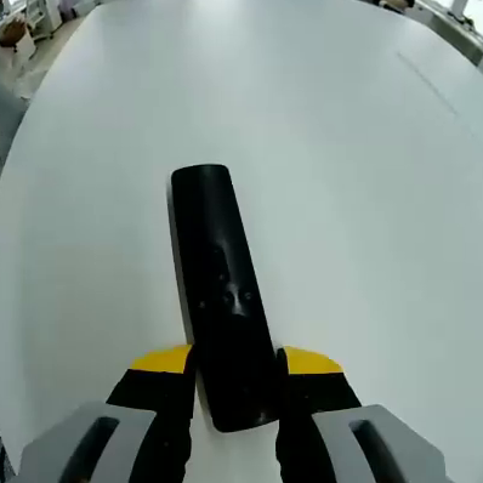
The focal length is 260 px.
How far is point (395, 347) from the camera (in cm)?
12.6
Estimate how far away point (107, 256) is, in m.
0.149
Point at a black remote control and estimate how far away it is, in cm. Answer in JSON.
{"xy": [233, 344], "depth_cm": 10.8}
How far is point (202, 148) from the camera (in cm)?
18.7
